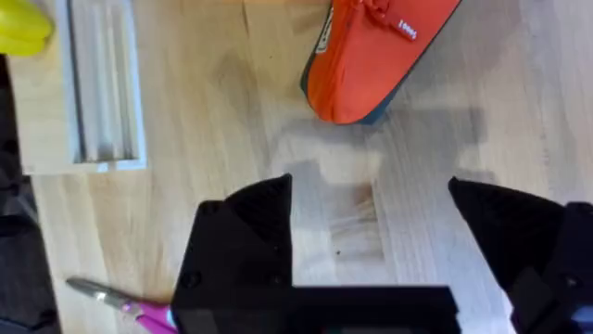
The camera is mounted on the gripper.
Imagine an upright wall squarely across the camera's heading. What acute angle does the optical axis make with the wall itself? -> around 15°
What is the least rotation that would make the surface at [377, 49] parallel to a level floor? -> around 50°
